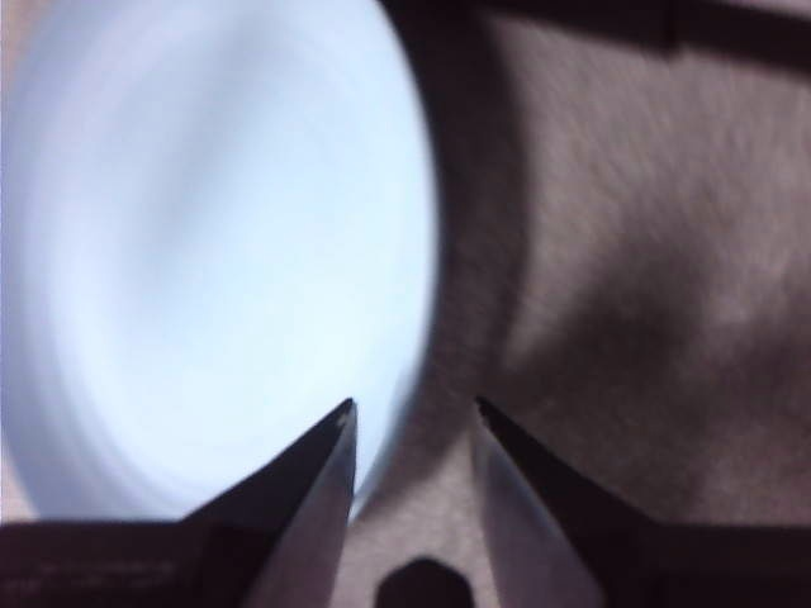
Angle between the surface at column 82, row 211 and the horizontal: 9°
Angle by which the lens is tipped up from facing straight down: 33°
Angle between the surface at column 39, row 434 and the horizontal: 48°
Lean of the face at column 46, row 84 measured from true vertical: 59°
